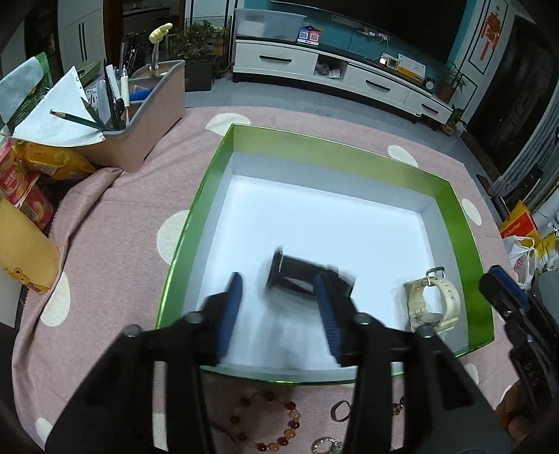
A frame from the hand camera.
camera depth of the pink desk organizer located at (152,115): 226mm
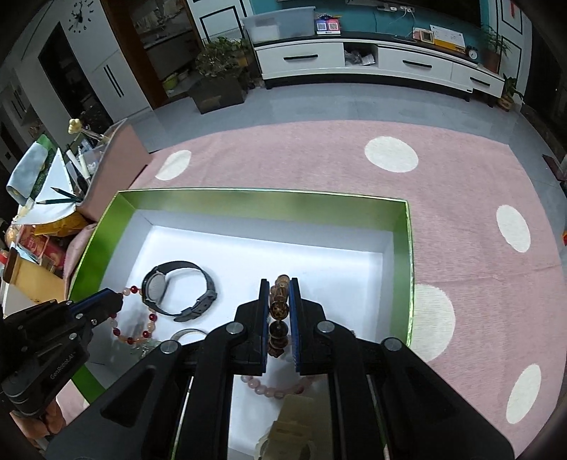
camera depth of the spot at (297,274): 183mm
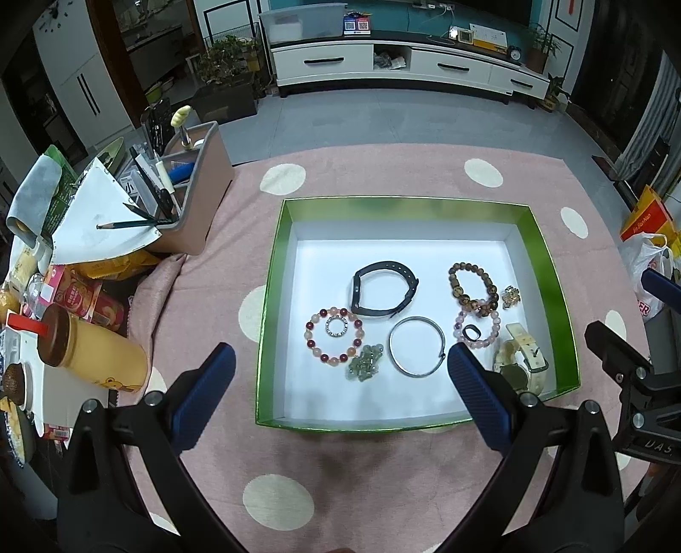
camera depth of the spot at (476,154): 383mm
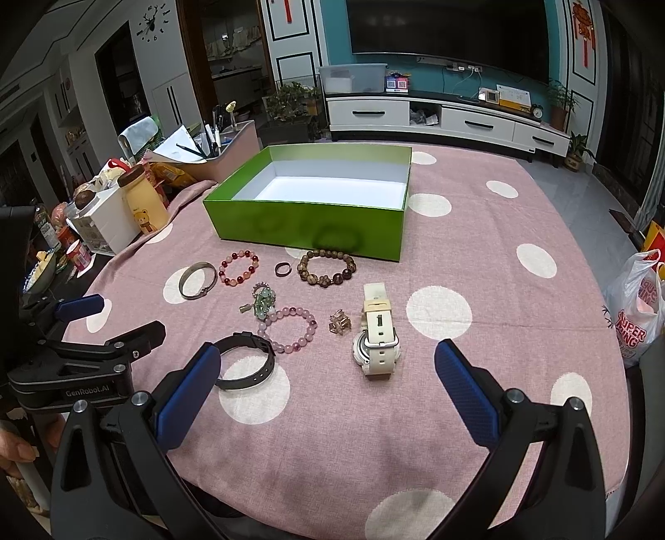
camera depth of the white watch located at (376,349): 178mm
